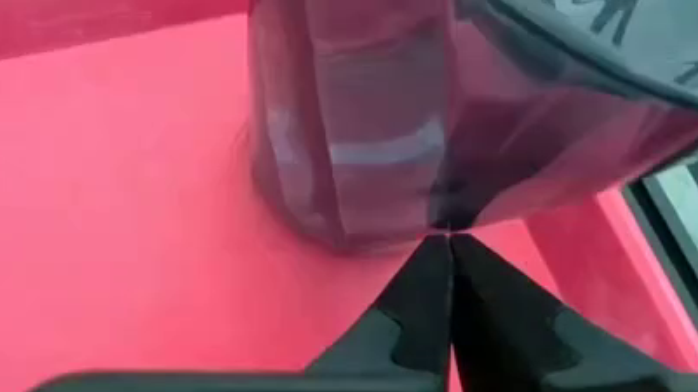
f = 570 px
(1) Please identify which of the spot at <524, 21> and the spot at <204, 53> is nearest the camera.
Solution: The spot at <524, 21>.
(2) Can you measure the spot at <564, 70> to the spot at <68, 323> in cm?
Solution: 12.2 centimeters.
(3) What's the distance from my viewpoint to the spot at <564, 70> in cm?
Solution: 5.6 centimeters.
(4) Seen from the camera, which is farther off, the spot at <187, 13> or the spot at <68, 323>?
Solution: The spot at <187, 13>.
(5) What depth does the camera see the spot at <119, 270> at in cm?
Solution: 13.9 centimeters.
